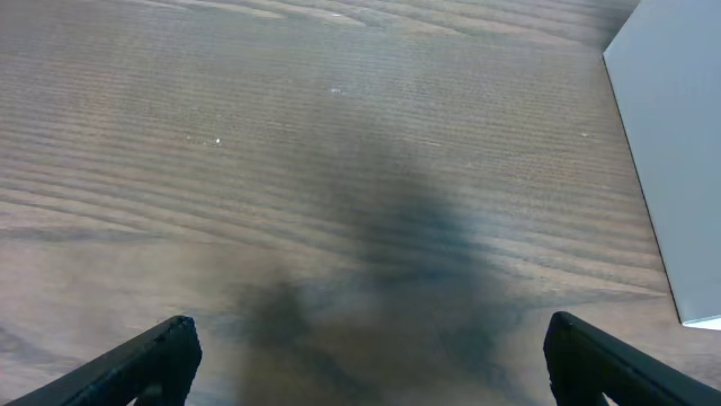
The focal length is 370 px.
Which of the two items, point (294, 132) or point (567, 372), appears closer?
point (567, 372)

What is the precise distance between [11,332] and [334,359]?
0.15 metres

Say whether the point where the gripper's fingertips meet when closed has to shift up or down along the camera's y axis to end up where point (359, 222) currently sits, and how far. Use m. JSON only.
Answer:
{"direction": "up", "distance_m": 0.023}

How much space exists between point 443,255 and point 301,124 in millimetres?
116

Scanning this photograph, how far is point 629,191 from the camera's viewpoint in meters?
0.21

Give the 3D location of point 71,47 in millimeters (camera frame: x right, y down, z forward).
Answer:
(-205, -109, 254)

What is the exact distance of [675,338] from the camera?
0.17 metres

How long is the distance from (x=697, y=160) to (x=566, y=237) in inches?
2.62

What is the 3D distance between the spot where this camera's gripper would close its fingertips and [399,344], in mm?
82

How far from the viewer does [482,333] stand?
0.17 metres

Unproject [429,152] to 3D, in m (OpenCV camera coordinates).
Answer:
(0.040, -0.030, 0.218)

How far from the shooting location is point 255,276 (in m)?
0.18

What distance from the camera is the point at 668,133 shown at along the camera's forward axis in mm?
192

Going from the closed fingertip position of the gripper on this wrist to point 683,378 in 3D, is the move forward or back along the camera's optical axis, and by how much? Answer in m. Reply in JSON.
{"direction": "back", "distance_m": 0.033}

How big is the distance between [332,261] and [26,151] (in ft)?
0.64

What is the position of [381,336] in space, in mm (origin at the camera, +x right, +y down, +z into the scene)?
(8, 62, 171)

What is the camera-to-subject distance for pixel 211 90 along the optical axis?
0.779ft

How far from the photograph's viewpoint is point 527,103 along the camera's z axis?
0.781 feet

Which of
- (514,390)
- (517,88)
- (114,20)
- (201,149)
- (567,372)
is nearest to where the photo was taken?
(567,372)

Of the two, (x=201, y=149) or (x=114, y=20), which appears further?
(x=114, y=20)

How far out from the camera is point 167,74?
0.799 ft

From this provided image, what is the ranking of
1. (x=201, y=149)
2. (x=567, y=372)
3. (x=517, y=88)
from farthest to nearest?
(x=517, y=88) > (x=201, y=149) > (x=567, y=372)

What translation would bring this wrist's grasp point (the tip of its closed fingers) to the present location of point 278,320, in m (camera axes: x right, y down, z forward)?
(-0.039, 0.022, 0.078)

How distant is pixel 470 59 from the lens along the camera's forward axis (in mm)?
255

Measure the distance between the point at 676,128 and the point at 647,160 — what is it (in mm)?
25

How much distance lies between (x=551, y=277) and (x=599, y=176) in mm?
74

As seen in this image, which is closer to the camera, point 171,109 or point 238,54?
point 171,109
